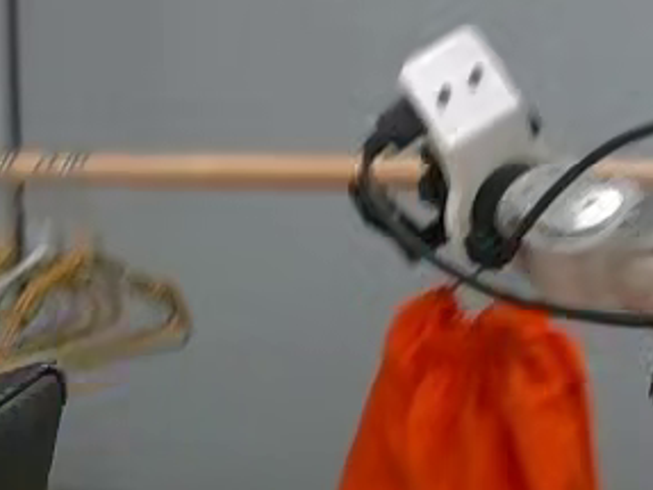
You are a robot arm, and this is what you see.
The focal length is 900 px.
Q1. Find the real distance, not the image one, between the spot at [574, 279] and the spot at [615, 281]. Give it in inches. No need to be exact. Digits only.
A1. 1

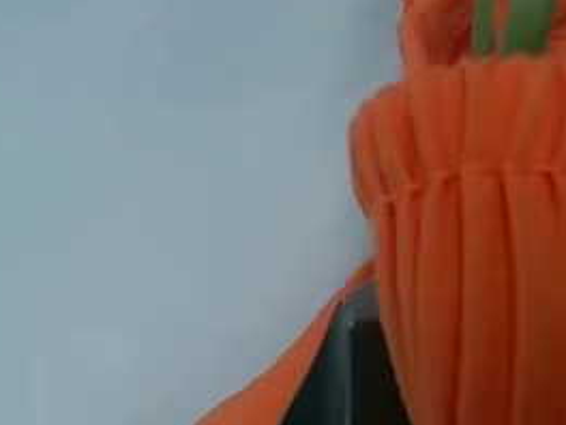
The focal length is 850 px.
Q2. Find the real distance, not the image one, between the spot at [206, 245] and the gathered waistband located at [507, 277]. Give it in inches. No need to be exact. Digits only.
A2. 9

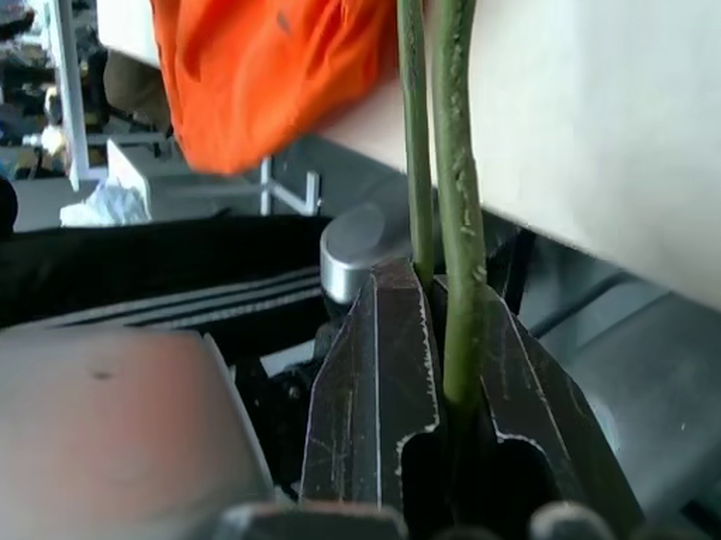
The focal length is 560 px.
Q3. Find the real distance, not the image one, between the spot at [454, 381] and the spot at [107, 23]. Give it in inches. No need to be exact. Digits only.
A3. 30

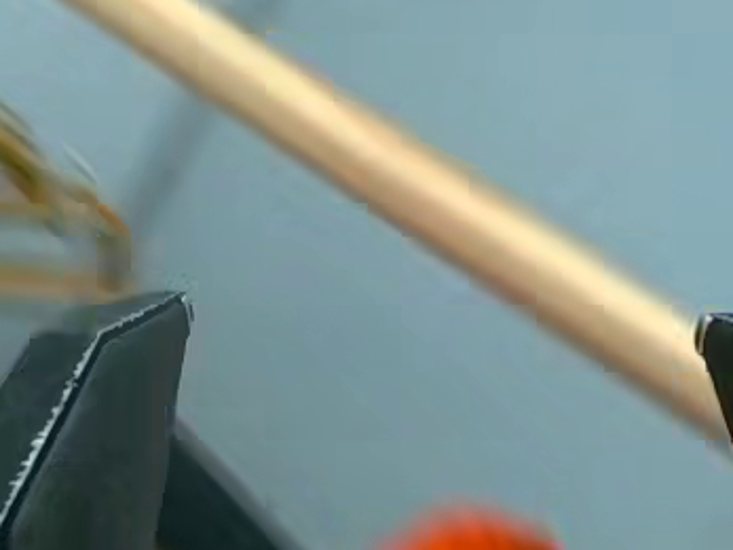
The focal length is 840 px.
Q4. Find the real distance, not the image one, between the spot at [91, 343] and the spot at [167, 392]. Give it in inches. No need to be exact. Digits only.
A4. 1

